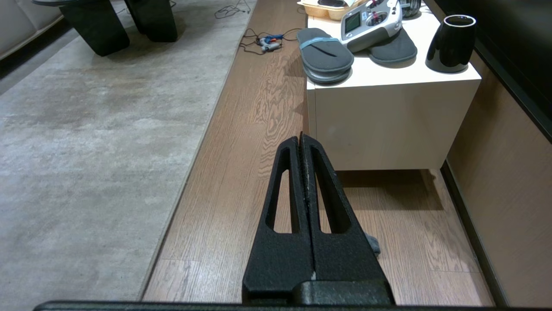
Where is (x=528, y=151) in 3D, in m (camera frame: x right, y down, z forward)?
(0.513, -0.005, 0.547)

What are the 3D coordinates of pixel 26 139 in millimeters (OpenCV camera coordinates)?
(-1201, -72, 1343)

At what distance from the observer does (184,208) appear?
952 mm

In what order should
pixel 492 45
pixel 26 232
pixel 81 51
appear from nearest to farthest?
pixel 492 45 → pixel 26 232 → pixel 81 51

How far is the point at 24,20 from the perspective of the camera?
6.365 feet

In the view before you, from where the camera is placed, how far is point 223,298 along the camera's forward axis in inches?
29.48

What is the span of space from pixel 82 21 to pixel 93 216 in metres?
1.369

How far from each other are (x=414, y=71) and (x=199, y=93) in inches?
42.25

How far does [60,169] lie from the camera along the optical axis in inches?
46.06

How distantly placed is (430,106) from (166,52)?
65.75 inches

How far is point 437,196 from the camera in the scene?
0.857 m

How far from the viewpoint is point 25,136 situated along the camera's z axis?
1.361 metres

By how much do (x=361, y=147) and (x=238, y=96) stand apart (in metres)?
0.779

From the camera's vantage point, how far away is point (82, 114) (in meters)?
1.434

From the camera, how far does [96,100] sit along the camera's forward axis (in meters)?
1.511

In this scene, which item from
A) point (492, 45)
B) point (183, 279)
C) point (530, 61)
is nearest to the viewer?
point (530, 61)

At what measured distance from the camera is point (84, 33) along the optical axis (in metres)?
1.739

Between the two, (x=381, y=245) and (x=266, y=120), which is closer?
(x=381, y=245)

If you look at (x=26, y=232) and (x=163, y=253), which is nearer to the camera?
(x=163, y=253)

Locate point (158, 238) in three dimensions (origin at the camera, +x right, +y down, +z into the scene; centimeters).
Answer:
(-36.9, 26.7, 87.9)

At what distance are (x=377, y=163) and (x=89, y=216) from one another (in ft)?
3.251

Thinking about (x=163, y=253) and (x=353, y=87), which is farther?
(x=163, y=253)

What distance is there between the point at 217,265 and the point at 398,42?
2.559ft
